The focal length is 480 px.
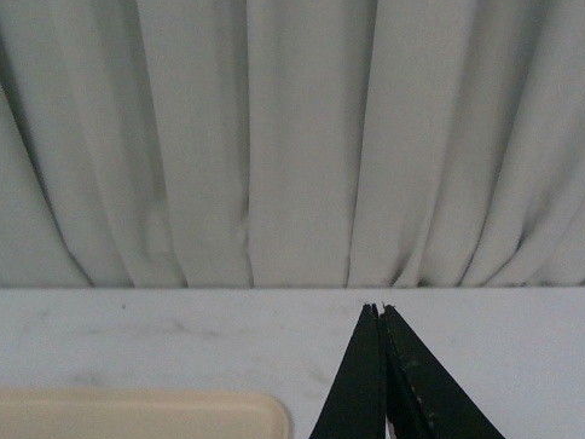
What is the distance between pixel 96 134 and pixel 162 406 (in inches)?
8.80

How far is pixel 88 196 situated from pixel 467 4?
354mm

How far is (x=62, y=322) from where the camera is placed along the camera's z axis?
1.589ft

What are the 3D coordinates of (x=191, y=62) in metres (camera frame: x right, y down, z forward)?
(-0.074, -0.116, 0.355)

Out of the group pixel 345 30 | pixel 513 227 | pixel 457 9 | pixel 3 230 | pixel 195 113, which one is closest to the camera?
pixel 457 9

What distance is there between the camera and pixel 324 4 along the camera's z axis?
33.9 cm

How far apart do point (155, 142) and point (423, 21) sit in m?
0.237

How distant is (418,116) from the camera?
362 millimetres

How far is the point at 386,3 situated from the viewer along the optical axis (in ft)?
1.062

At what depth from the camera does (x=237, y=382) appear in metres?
0.414

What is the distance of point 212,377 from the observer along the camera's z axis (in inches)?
16.48

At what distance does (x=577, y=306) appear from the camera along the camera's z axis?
0.474 m

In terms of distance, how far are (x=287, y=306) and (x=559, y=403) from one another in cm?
25.5

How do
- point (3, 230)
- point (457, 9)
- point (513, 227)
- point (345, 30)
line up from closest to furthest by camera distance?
point (457, 9)
point (345, 30)
point (513, 227)
point (3, 230)

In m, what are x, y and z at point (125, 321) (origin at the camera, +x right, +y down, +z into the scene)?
(-0.163, 0.099, 0.482)

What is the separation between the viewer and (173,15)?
334 millimetres

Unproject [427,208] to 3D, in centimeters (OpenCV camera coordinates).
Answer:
(11.8, -1.0, 41.5)

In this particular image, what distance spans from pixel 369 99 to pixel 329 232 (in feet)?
0.462

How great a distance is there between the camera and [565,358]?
419mm

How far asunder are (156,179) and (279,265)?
14.6cm

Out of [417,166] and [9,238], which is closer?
[417,166]

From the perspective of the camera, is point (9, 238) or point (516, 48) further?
point (9, 238)

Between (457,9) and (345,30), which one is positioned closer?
(457,9)
